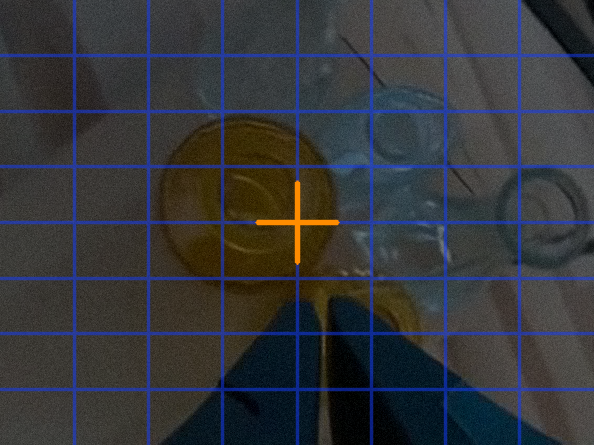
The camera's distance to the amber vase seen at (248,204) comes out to 25.7 cm.
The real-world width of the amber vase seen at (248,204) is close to 7.0 cm.
